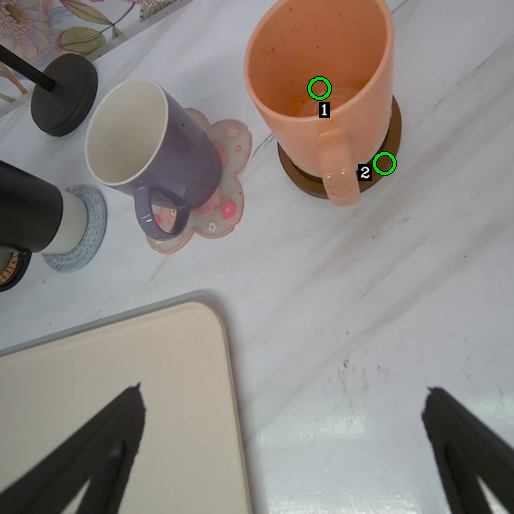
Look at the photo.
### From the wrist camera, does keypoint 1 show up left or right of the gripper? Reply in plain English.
Going by the photo, right.

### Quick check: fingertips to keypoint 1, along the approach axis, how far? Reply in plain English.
Roughly 0.216 metres.

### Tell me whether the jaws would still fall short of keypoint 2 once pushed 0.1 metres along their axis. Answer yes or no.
Yes

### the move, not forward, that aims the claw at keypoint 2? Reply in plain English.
0.086 metres right and 0.036 metres up, roughly.

